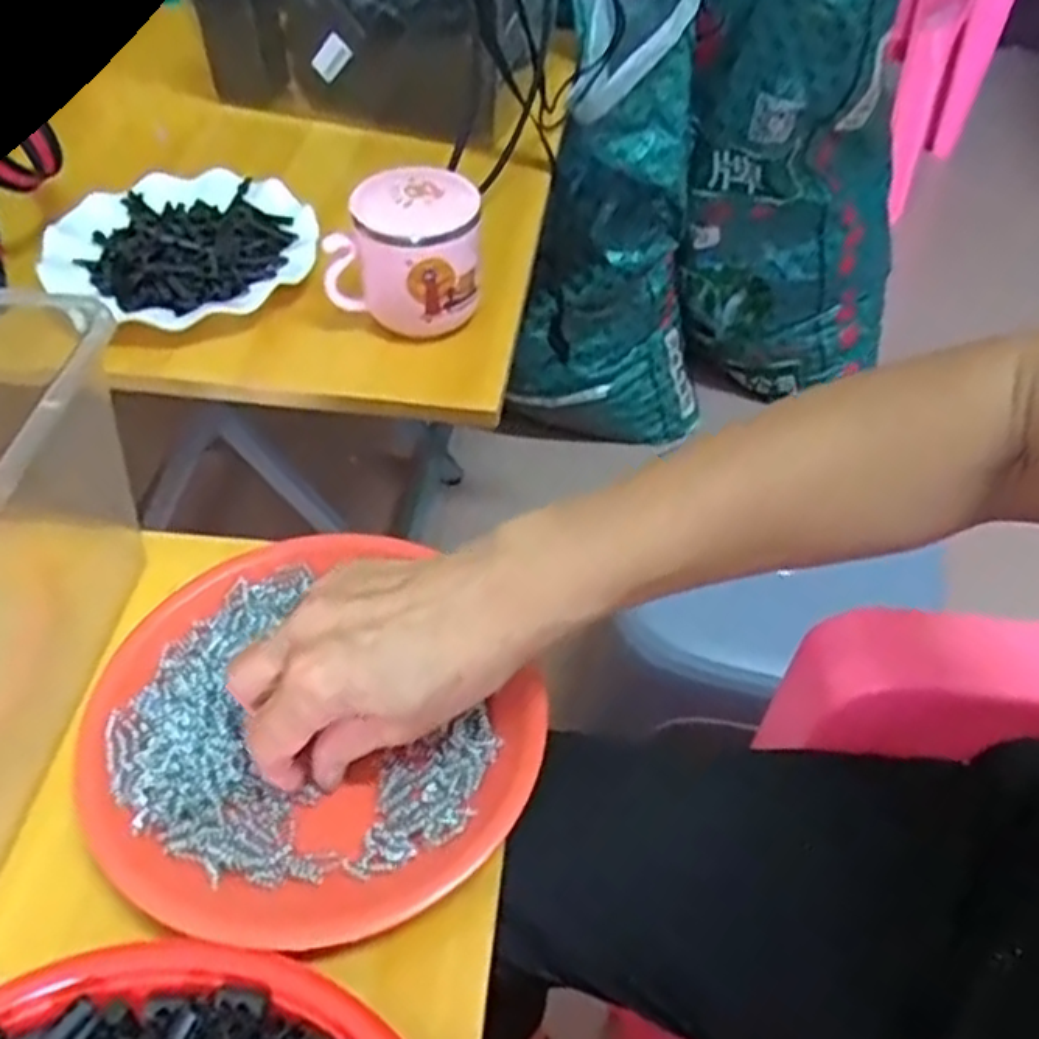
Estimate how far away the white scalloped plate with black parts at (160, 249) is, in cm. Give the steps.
Opposite edges: (37, 263), (318, 240)
Real span ≈ 19.7 cm
Span in pixels = √((318 - 37)² + (263 - 240)²) = 282 px
Focal length ≈ 930 px
Depth = focal length × real span / span in pixels = 930 × 19.7 / 282 = 65.0 cm
